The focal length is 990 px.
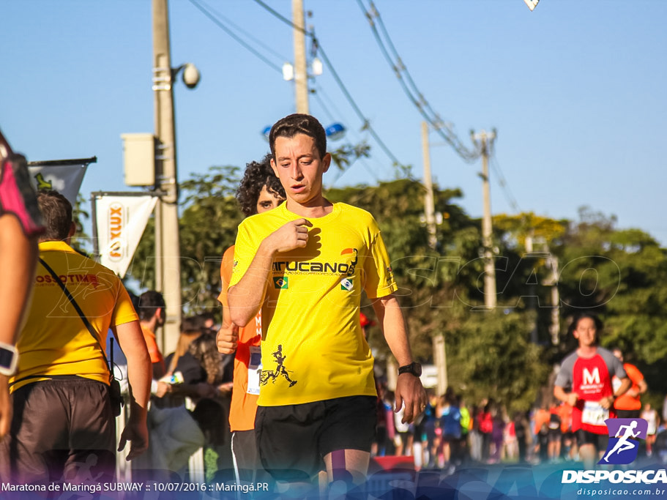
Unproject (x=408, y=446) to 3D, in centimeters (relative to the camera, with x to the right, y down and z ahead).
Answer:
(161, 423, 2131)

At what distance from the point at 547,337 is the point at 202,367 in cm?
4604

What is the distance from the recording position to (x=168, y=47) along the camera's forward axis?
11037mm

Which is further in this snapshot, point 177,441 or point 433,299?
point 433,299

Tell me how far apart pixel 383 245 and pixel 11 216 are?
7.17ft

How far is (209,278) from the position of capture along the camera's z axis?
13.7m

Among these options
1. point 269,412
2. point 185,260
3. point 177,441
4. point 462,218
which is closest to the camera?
point 269,412

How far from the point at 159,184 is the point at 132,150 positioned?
0.48 m

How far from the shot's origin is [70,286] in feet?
14.2

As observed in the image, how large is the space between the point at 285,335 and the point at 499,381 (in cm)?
3219

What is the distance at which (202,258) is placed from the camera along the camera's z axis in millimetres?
14490

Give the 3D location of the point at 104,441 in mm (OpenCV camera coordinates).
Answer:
(-1018, 852, 4381)

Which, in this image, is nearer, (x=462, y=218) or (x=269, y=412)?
(x=269, y=412)

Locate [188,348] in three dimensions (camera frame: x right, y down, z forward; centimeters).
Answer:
(-121, 82, 824)

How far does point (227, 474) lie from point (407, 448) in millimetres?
14284

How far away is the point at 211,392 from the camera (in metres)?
8.16

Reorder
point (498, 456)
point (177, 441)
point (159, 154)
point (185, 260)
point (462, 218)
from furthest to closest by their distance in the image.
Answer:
point (462, 218), point (498, 456), point (185, 260), point (159, 154), point (177, 441)

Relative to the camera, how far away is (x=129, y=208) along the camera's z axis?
32.3 feet

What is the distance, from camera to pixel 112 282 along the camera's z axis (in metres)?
4.54

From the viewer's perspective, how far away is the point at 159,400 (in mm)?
8367

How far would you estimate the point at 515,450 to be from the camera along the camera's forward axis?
26.0 meters

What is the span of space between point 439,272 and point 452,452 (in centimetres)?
706

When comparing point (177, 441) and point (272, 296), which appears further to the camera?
point (177, 441)
